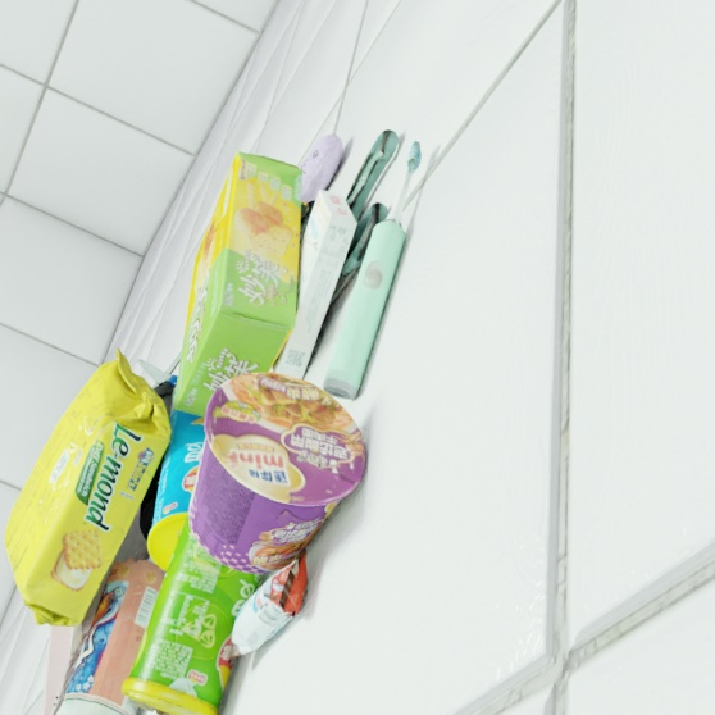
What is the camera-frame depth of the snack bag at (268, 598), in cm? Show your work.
Edge pixels: (307, 565), (231, 645)
Real size parallel to the image plane ≈ 7.3 cm
Size in the image = √((307 − 231)² + (645 − 565)²) = 110 px
Focal length ≈ 1180 px
Depth = focal length × real size ÷ size in the image = 1180 × 7.3 ÷ 110 = 78.3 cm
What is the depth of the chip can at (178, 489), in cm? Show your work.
Edge pixels: (190, 413), (159, 567)
Real size parallel to the image plane ≈ 14.5 cm
Size in the image = √((190 − 159)² + (567 − 413)²) = 157 px
Depth = focal length × real size ÷ size in the image = 1180 × 14.5 ÷ 157 = 109.0 cm
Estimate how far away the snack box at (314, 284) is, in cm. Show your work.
Edge pixels: (340, 196), (281, 374)
Real size parallel to the image plane ≈ 16.6 cm
Size in the image = √((340 − 281)² + (374 − 196)²) = 188 px
Depth = focal length × real size ÷ size in the image = 1180 × 16.6 ÷ 188 = 104.2 cm
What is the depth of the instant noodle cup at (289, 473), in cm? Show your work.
Edge pixels: (270, 372), (270, 573)
Real size parallel to the image plane ≈ 13.4 cm
Size in the image = 573 − 372 = 201 px
Depth = focal length × real size ÷ size in the image = 1180 × 13.4 ÷ 201 = 78.7 cm
